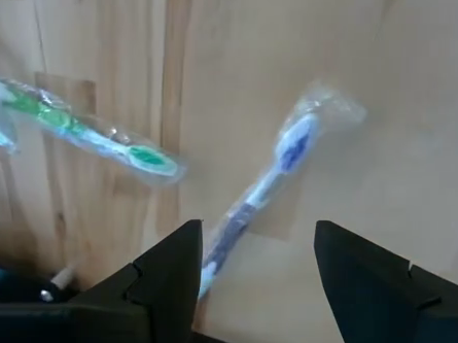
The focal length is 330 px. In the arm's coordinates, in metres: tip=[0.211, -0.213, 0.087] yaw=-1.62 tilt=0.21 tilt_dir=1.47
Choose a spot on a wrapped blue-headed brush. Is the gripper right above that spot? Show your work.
Wrapped blue-headed brush: pixel (271, 181)
Going straight down, the gripper lands at: (276, 162)
Offset right in the picture ≈ -0.002 m
Offset up in the picture ≈ -0.013 m
Picture right, in the arm's axes = (cos(yaw), sin(yaw)) = (cos(-1.62), sin(-1.62)) = (-0.049, -0.999)
Picture up, in the arm's axes = (-sin(yaw), cos(yaw)) = (0.999, -0.049)
Move = offset right × picture right + offset up × picture up = -0.002 × (-0.049, -0.999) + (-0.013) × (0.999, -0.049) = (-0.013, 0.003) m
Goal = tip + move = (0.211, -0.213) + (-0.013, 0.003) = (0.198, -0.210) m
Distance to move = √((-0.013)² + 0.003²) = 0.013 m
Lined up (within 0.02 m)? 0.013 < 0.02, so yes
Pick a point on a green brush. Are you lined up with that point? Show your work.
Green brush: pixel (71, 125)
Going straight down, the gripper lands at: (276, 162)
Offset right in the picture ≈ -0.135 m
Offset up in the picture ≈ 0.015 m
Picture right, in the arm's axes = (cos(yaw), sin(yaw)) = (cos(-1.62), sin(-1.62)) = (-0.049, -0.999)
Picture up, in the arm's axes = (-sin(yaw), cos(yaw)) = (0.999, -0.049)
Move = offset right × picture right + offset up × picture up = -0.135 × (-0.049, -0.999) + 0.015 × (0.999, -0.049) = (0.022, 0.134) m
Goal = tip + move = (0.211, -0.213) + (0.022, 0.134) = (0.233, -0.079) m
Distance to move = √(0.022² + 0.134²) = 0.136 m
Lined up (within 0.02 m)? 0.136 ≥ 0.02, so no
